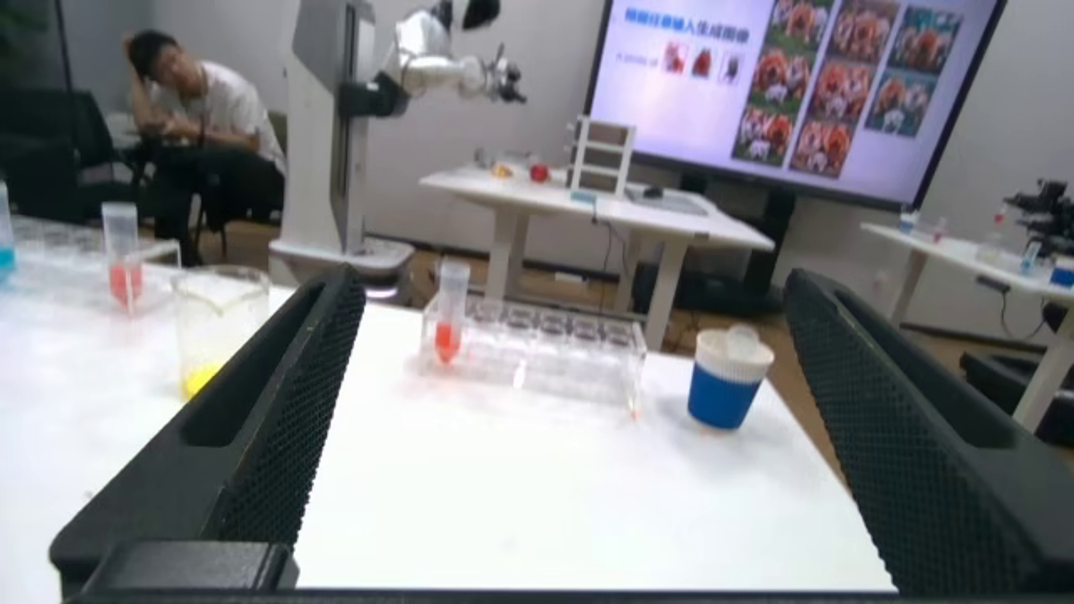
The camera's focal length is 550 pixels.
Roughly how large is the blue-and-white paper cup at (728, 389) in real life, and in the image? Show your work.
Real span ≈ 11.6 cm
Edges: (723, 429), (738, 327)
Span in the image = √((738 − 723)² + (429 − 327)²) = 103 px
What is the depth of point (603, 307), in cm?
311.8
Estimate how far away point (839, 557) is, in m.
0.430
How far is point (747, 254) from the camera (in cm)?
342.2
